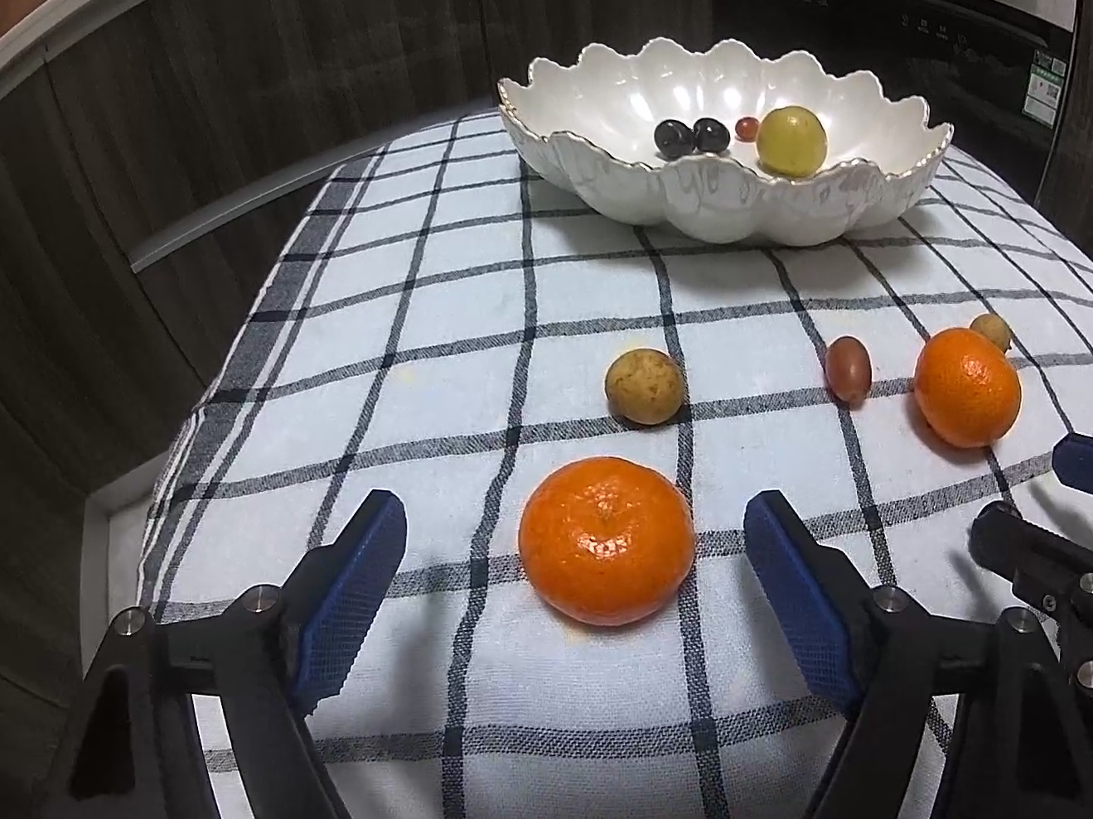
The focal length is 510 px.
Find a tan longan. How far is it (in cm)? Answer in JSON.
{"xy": [645, 385], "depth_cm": 16.5}
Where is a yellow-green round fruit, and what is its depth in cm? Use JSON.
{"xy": [790, 141], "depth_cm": 27.8}
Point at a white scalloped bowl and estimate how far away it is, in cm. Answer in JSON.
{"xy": [712, 204], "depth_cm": 19.9}
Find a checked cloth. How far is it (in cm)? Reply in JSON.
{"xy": [432, 327], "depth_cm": 22.3}
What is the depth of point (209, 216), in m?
0.55
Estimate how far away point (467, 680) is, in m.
0.12
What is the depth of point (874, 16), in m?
0.47
